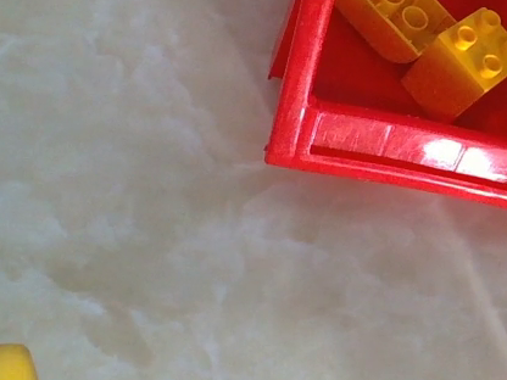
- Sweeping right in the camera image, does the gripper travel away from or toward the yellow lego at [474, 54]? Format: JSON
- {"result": "toward"}
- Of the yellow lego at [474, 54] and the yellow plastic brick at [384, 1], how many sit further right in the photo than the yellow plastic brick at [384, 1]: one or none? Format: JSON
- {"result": "one"}
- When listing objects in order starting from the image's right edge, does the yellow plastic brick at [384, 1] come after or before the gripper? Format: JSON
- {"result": "before"}
